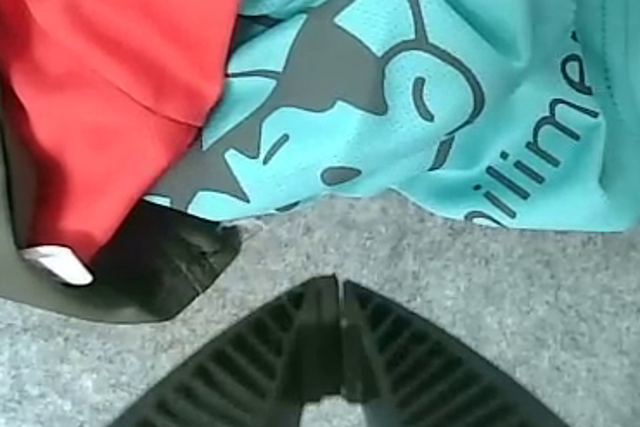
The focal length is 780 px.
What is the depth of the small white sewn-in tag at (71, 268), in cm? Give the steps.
Physical size: about 1.6 cm
Edges: (36, 247), (92, 281)
Size in pixels = sqrt((92 - 36)^2 + (281 - 247)^2) = 66 px
Distance from the camera = focal length * physical size / size in pixels = 780 * 1.6 / 66 = 18.9 cm
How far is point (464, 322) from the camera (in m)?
0.243
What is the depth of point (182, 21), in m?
0.179
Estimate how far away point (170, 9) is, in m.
0.178
